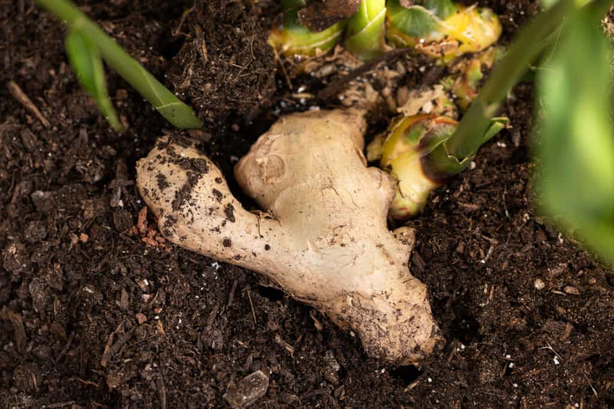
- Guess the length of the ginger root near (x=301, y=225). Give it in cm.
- About 12.5 centimetres.
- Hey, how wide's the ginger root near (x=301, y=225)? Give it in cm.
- Looks like 6.8 centimetres.
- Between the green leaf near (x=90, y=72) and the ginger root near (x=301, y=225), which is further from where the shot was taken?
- Looks like the ginger root.
